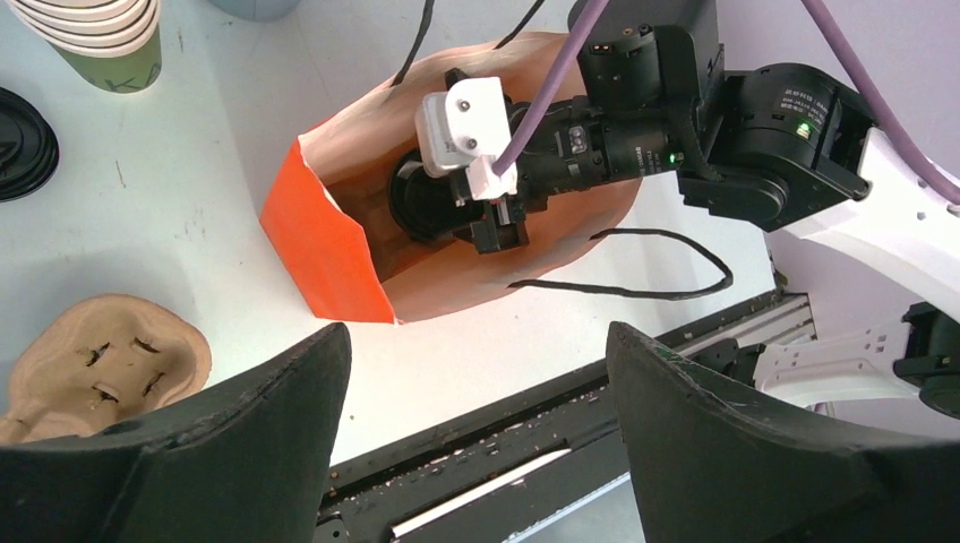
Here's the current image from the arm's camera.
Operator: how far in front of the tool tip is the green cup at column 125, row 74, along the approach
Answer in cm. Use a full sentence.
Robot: Looking down the gripper's axis, the fingertips are behind the green cup at column 125, row 74 by 29.0 cm.
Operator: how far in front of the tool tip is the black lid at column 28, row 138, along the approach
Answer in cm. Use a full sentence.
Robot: Looking down the gripper's axis, the fingertips are behind the black lid at column 28, row 138 by 24.5 cm.
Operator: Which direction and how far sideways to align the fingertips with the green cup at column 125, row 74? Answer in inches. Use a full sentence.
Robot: The lateral move that lines the hand up with the green cup at column 125, row 74 is 11.2 in to the left.
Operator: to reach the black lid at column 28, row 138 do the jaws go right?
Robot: no
